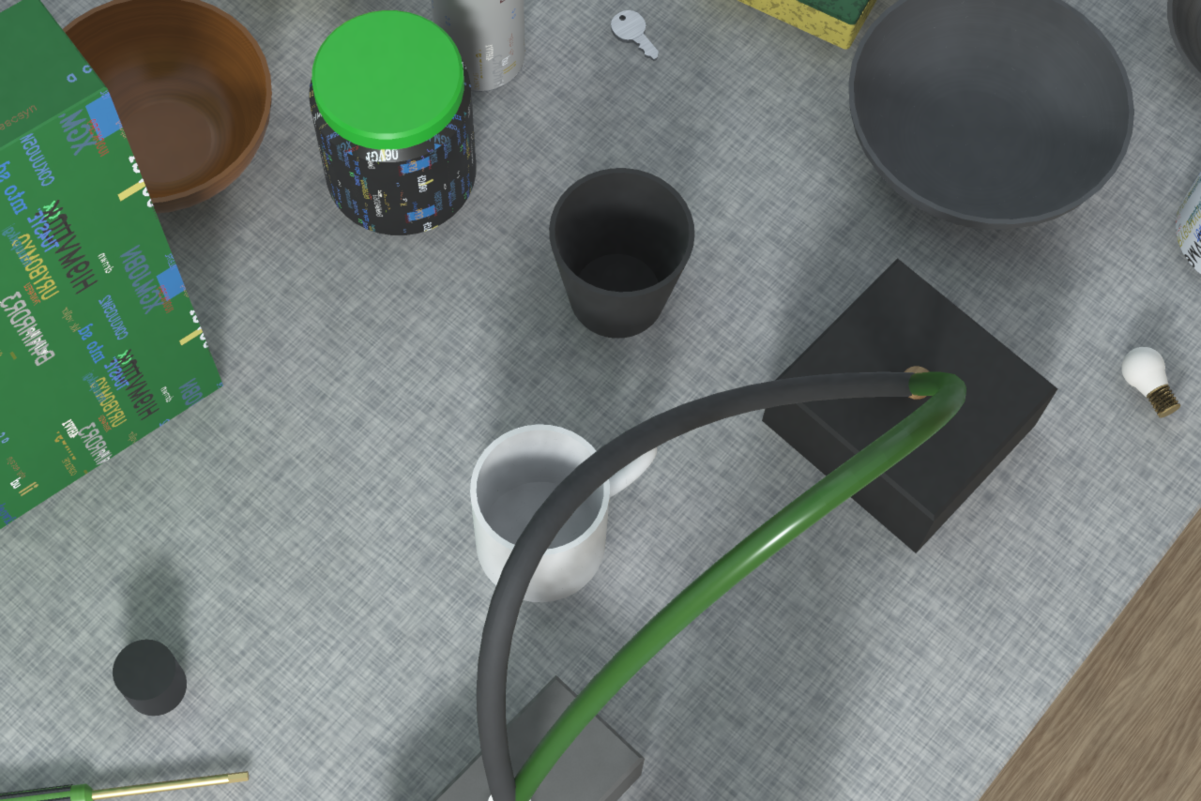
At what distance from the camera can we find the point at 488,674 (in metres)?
0.82

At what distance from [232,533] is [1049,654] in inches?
17.33

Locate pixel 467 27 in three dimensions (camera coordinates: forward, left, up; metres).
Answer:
(1.076, 0.074, 0.209)

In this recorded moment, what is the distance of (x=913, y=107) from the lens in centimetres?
114.0

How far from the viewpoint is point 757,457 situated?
41.55 inches

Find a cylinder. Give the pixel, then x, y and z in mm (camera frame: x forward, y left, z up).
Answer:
(149, 677), at (965, 227, -139)

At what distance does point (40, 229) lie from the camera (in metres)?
0.83

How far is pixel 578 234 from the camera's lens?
41.92 inches

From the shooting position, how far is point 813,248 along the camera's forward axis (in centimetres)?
110.7

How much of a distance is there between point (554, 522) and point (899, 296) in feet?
1.01

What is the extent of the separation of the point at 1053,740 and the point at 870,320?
88.6 cm

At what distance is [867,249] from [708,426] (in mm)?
146

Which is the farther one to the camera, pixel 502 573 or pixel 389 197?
pixel 389 197

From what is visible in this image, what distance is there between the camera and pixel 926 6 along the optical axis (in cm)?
112.9

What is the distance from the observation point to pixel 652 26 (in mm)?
1163

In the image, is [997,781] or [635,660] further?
[997,781]

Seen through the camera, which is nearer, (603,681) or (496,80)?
(603,681)

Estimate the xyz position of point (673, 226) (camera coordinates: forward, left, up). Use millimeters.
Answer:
(1047, -40, 95)

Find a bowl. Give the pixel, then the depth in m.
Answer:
[179, 92], 1.130 m
